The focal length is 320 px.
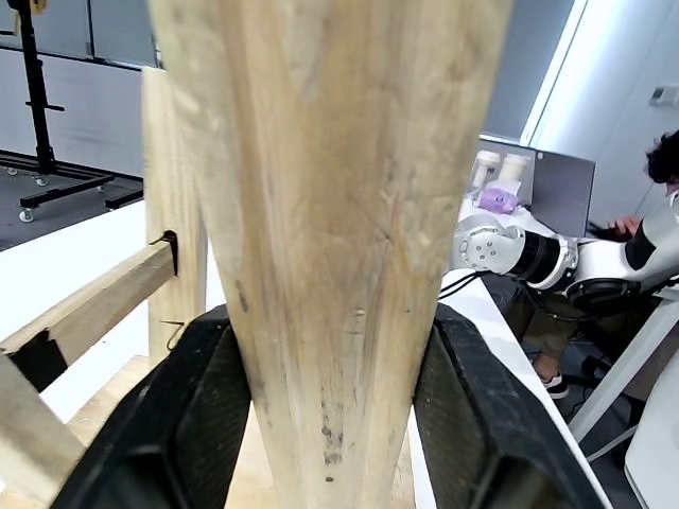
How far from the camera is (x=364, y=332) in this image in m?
0.067

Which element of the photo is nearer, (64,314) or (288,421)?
(288,421)

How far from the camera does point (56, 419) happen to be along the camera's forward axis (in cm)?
12.2

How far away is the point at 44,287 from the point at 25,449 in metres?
0.343

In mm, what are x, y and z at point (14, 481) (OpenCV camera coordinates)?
(-120, 75, 114)

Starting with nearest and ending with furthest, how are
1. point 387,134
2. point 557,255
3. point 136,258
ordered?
point 387,134
point 136,258
point 557,255

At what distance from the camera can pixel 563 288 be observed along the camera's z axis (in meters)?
0.380

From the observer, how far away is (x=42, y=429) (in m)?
0.116

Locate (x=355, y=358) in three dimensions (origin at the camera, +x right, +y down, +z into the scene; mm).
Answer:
(4, 18, 70)

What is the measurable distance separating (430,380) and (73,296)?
163mm

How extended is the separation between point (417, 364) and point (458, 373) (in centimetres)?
1.6

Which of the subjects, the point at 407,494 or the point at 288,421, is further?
the point at 407,494

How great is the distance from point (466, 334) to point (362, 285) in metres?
0.026

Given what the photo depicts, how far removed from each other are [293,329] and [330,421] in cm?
2.9

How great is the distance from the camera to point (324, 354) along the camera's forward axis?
69 mm

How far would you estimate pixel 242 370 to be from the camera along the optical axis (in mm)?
77

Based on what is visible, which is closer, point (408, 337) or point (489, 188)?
point (408, 337)

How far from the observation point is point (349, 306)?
0.063 metres

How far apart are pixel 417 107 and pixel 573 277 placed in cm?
41.3

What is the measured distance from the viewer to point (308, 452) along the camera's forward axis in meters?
0.087

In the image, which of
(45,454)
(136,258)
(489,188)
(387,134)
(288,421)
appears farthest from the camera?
(489,188)

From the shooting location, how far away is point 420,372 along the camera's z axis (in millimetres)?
77

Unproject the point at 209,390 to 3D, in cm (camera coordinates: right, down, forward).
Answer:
(-2.4, 2.1, 6.0)
